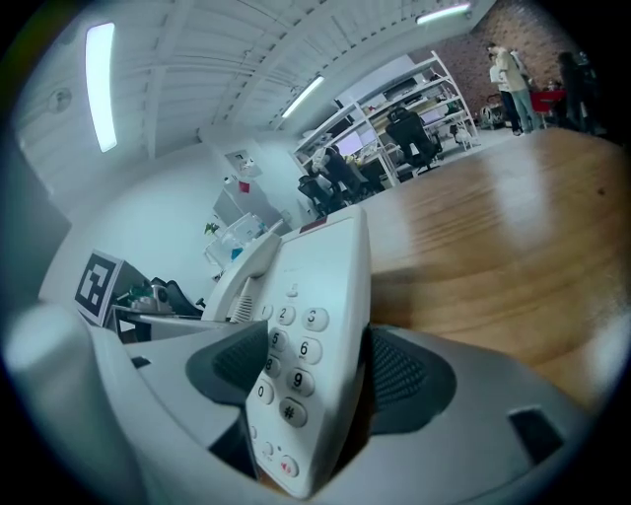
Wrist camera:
Depth to pixel (416,272), please. Report lengths in cm. Round it. Write numbers in words. Fourteen centimetres
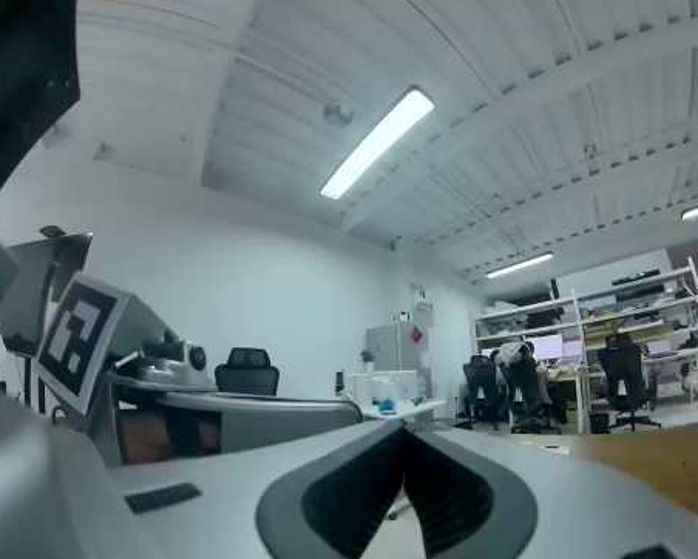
Depth to pixel (459,113), please. Report lengths in cm. Round it. Write numbers in words. One hundred fifty-two centimetres
